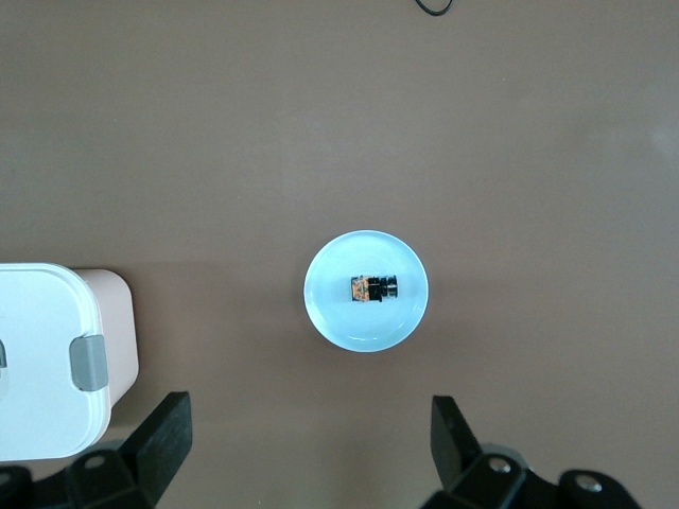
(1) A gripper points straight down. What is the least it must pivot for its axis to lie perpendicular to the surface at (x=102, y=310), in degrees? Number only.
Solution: 74
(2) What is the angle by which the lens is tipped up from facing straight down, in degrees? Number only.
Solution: 6
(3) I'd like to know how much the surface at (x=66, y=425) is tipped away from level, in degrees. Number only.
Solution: 2
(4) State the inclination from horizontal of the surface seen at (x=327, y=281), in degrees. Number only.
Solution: 4
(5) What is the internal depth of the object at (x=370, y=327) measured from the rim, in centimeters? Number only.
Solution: 1.5
